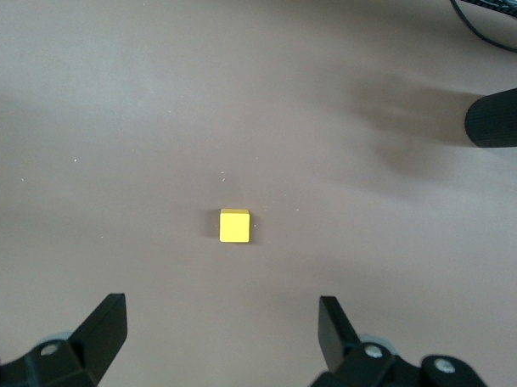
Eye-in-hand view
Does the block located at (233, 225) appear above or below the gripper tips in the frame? above
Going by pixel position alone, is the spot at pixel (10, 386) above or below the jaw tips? below
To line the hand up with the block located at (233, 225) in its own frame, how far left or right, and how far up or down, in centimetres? left: 1.0 centimetres, then down: 5.4 centimetres
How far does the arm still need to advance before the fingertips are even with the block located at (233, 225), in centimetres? approximately 38.8 centimetres
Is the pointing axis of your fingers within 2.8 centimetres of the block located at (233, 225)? no
